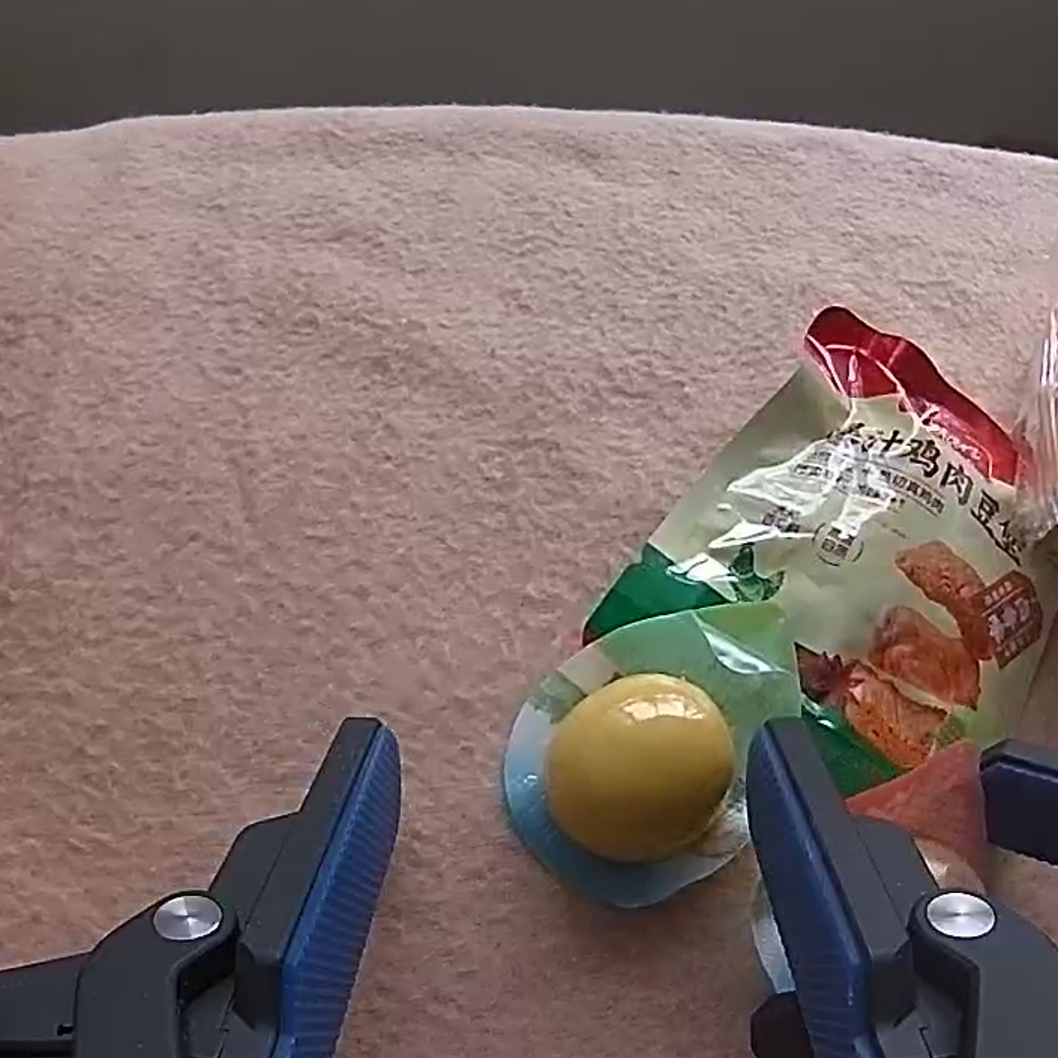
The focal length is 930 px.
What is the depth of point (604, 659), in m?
0.14
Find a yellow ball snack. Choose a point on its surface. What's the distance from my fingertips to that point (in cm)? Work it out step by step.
Where the fingertips would meet: pixel (573, 742), depth ≈ 13.1 cm
Yellow ball snack: pixel (646, 748), depth ≈ 11.8 cm
Ahead = object depth - fingertip depth = 11.8 - 13.1 = -1.3 cm
Right of the fingertips ≈ 1.0 cm
Down from the fingertips ≈ -0.3 cm
Distance = √(ahead² + right² + down²) = √((-1.3)² + 1.0² + (-0.3)²) = 1.7 cm
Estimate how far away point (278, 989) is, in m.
0.07
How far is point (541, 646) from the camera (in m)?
0.14
